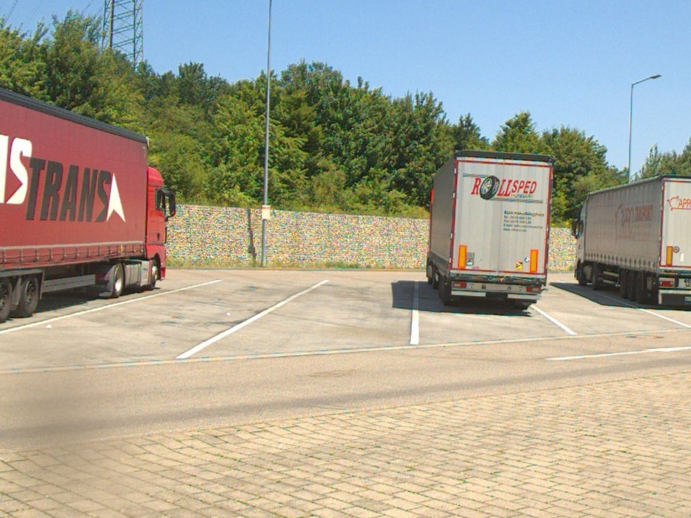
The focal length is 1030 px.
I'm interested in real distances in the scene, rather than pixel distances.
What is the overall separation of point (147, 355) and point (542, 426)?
867 cm

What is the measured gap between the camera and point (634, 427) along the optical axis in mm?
8718

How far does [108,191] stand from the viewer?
82.9 ft

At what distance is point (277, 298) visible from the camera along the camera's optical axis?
1143 inches

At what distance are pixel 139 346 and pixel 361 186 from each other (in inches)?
1587

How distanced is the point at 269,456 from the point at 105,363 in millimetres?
8146

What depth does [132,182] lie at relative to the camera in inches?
1071

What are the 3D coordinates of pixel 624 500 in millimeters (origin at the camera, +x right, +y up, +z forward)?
(1699, -1408, 6197)

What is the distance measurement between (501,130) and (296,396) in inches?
2429

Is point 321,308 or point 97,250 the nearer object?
point 97,250

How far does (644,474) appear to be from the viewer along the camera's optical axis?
6.86m

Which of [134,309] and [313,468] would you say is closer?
[313,468]

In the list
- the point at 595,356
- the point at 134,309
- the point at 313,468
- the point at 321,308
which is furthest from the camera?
the point at 321,308

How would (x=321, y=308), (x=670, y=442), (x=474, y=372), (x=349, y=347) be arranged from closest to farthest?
(x=670, y=442), (x=474, y=372), (x=349, y=347), (x=321, y=308)

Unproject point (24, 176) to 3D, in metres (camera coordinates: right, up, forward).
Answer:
(-6.00, 1.47, 19.99)

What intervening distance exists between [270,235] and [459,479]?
1702 inches

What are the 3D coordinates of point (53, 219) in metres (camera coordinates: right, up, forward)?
(-5.93, 0.77, 21.75)

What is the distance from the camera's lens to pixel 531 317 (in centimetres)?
2588

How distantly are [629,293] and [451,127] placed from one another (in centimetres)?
2954

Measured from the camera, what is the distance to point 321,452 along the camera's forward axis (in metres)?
7.44

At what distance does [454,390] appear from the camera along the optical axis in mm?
11792

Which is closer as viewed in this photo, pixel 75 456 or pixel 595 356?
pixel 75 456

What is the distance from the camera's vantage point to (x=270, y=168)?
5364cm
